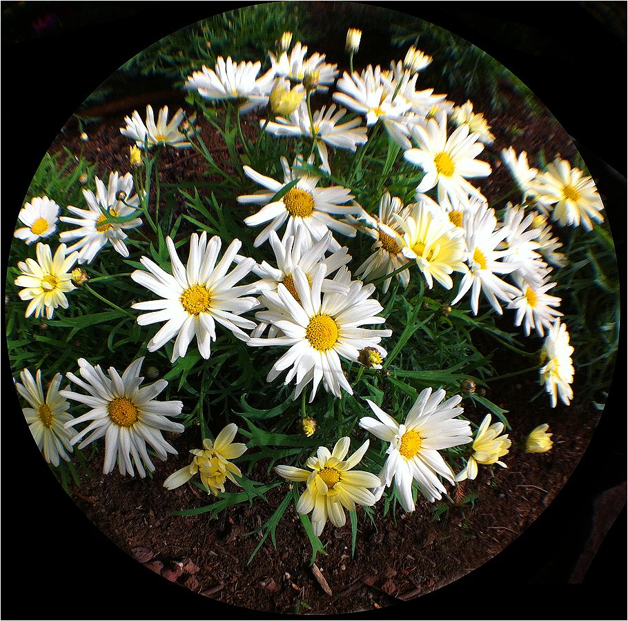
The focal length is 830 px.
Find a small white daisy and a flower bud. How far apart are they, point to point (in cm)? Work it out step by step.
Small white daisy: pixel (321, 329), depth ≈ 35.8 cm
Flower bud: pixel (285, 98), depth ≈ 38.2 cm
Difference across the image ≈ 10.7 cm
Depth difference = 38.2 − 35.8 = 2.4 cm
Distance = √(difference across the image² + depth difference²) = √(10.7² + 2.4²) = 11.0 cm
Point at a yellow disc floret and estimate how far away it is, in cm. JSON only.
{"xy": [321, 332], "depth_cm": 35.8}
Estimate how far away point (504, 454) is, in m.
0.41
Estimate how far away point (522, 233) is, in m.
0.40
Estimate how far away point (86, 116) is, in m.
0.43
